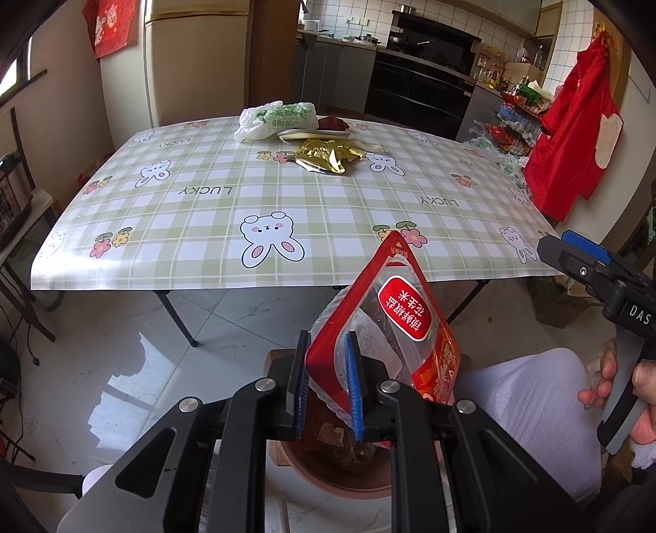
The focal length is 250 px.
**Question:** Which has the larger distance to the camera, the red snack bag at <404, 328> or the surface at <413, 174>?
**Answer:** the surface at <413, 174>

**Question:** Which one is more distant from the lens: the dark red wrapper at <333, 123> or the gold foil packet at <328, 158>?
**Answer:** the dark red wrapper

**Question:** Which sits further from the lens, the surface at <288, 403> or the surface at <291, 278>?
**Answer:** the surface at <291, 278>

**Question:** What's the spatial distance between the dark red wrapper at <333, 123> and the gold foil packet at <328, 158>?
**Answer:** 0.195 meters

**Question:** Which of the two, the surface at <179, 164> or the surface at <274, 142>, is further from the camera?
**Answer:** the surface at <274, 142>

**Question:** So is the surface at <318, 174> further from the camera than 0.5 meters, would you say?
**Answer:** no

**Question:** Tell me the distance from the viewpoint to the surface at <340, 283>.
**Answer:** 0.291 meters

